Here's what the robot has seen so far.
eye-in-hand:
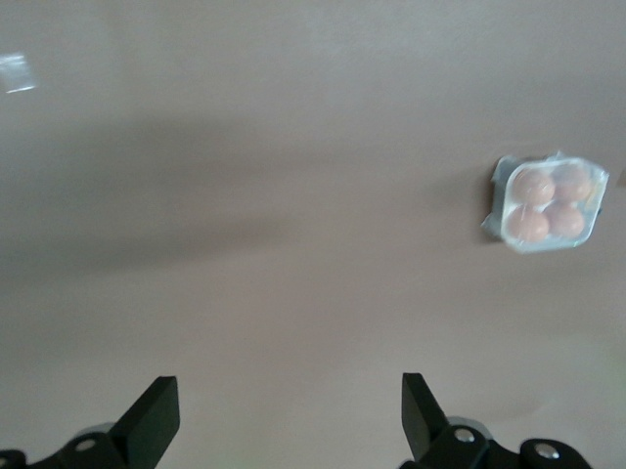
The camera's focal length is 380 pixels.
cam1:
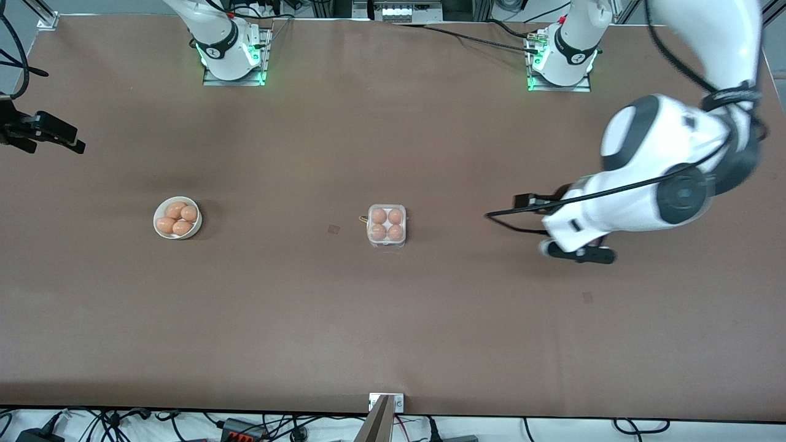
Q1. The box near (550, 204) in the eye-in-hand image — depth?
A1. about 0.445 meters

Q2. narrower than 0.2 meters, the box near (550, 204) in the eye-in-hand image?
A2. yes

